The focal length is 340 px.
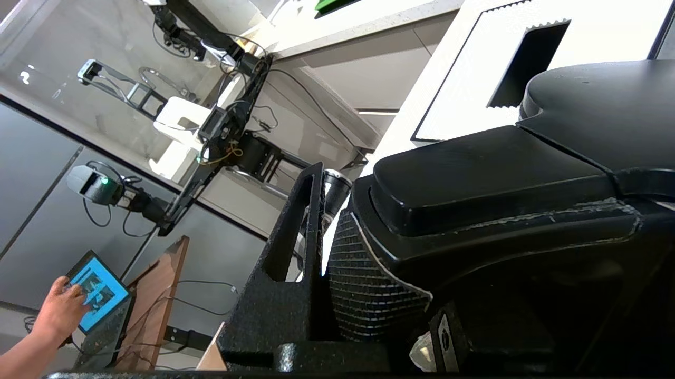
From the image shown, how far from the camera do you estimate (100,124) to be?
1.673 metres

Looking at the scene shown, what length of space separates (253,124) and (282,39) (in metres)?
0.382

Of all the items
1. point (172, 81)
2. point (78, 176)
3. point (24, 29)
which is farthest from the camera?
point (172, 81)

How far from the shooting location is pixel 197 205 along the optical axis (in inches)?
63.74

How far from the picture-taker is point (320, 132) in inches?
71.13

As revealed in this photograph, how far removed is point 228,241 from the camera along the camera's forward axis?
172.0cm

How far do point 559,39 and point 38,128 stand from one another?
1562 millimetres

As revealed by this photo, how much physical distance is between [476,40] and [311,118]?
4.894 ft

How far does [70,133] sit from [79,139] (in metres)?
0.034

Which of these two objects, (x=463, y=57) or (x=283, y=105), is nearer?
(x=463, y=57)

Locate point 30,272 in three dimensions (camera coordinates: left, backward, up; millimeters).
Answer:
(1149, -1266, -296)

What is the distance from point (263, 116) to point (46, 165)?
2.740ft

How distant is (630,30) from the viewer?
192 mm

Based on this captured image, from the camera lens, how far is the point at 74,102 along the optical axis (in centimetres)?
159.2

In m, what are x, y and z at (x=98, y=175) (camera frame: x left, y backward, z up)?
(0.645, -0.918, 0.049)

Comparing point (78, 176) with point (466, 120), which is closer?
point (466, 120)

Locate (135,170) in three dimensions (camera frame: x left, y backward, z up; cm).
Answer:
(84.4, -142.0, 9.6)

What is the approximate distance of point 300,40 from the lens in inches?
46.14

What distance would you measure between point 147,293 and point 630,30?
4.165 ft

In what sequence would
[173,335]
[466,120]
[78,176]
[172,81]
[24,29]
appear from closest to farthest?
[466,120] < [78,176] < [173,335] < [24,29] < [172,81]

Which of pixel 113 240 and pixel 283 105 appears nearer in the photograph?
pixel 113 240

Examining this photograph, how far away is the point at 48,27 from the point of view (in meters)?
1.486

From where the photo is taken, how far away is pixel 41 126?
1.211 metres
